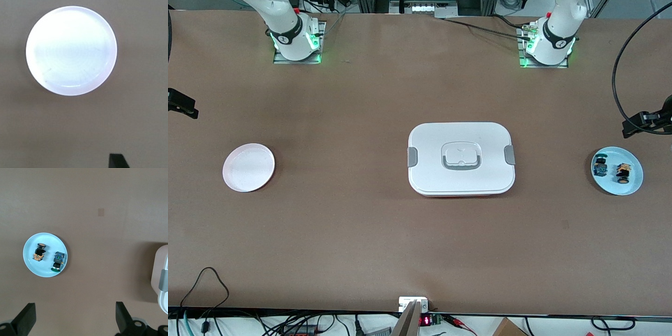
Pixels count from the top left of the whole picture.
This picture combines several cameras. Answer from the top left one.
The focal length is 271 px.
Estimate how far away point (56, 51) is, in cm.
56.1
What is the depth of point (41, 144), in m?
0.611
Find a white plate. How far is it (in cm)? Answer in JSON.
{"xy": [72, 51], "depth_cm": 56.2}
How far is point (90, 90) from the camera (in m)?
0.569
